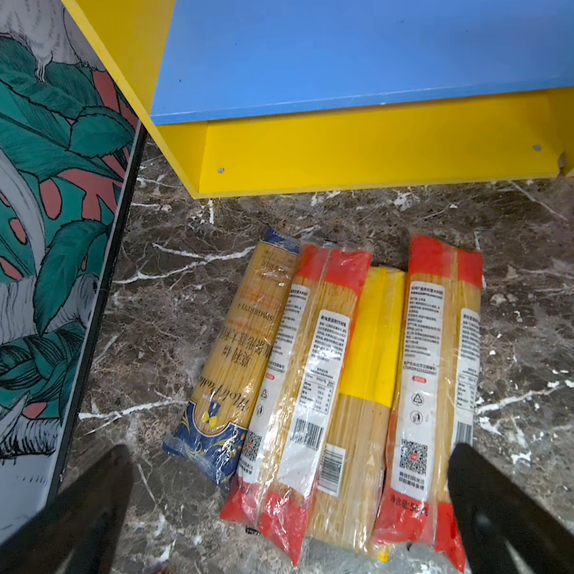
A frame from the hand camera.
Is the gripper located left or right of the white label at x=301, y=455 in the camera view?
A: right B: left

B

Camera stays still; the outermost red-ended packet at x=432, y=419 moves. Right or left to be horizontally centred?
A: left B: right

A

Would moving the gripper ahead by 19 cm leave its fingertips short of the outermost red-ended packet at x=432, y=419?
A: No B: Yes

A

